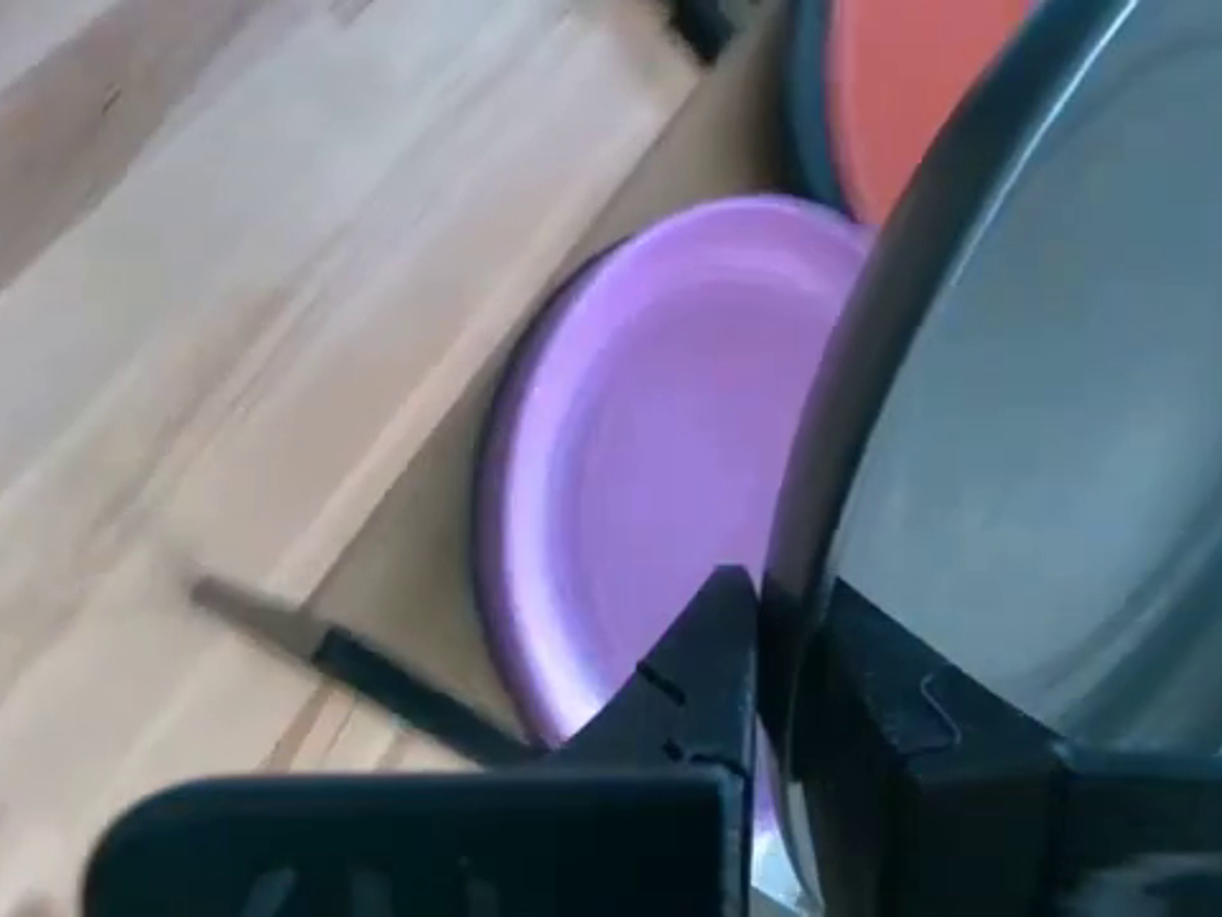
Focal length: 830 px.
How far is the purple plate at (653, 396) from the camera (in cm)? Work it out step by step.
Physical size ≈ 16.2 cm
Opposite edges: (544, 738), (722, 201)
Size in pixels = √((722 - 544)² + (738 - 201)²) = 566 px
Distance = focal length × physical size / size in pixels = 830 × 16.2 / 566 = 23.8 cm
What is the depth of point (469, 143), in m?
0.40
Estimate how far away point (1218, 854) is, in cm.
3.6
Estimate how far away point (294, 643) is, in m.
0.20
